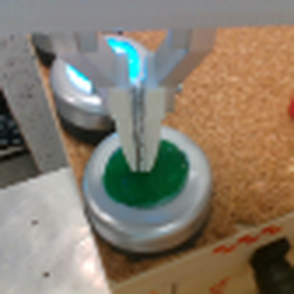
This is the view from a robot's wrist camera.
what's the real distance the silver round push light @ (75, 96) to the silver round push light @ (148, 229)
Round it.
Best guess: 4 inches.
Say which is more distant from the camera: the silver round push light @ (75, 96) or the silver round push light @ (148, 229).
The silver round push light @ (75, 96) is further away.
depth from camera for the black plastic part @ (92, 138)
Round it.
I'd say 9 inches.
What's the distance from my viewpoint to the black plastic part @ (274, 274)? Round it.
It's 10 inches away.
